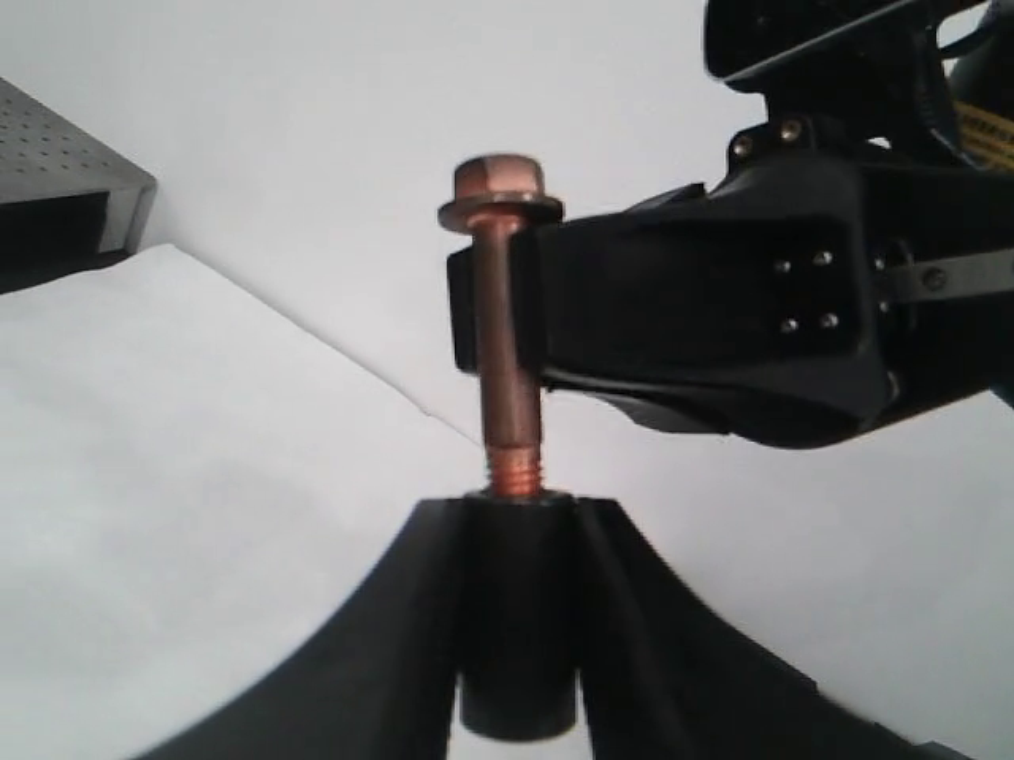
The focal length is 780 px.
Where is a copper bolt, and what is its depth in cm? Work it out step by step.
Position in the image: (501, 198)
Edge pixels: (500, 155), (500, 496)
Span in pixels = 496 - 155 = 341 px
Actual span ≈ 4.9 cm
Depth = focal length · actual span / span in pixels = 780 · 4.9 / 341 = 11.2 cm
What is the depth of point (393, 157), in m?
0.716
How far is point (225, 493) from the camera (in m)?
0.562
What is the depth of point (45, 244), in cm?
70.7
